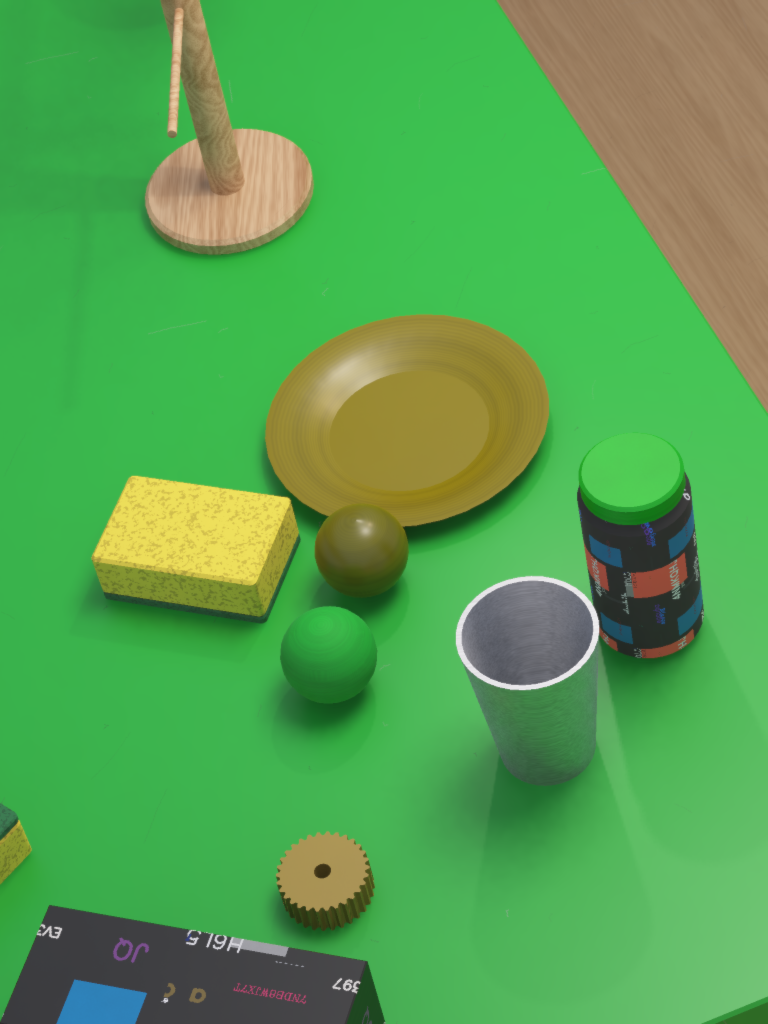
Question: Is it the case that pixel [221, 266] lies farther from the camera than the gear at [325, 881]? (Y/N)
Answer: Y

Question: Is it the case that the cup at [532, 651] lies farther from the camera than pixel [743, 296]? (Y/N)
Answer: N

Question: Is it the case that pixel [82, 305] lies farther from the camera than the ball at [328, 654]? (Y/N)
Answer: Y

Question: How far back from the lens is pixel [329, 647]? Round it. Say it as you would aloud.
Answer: Five feet

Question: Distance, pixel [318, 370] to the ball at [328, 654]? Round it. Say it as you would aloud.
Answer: One foot

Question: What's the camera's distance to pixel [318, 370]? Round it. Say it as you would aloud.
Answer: Six feet

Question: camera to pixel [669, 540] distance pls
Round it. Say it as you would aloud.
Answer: Five feet

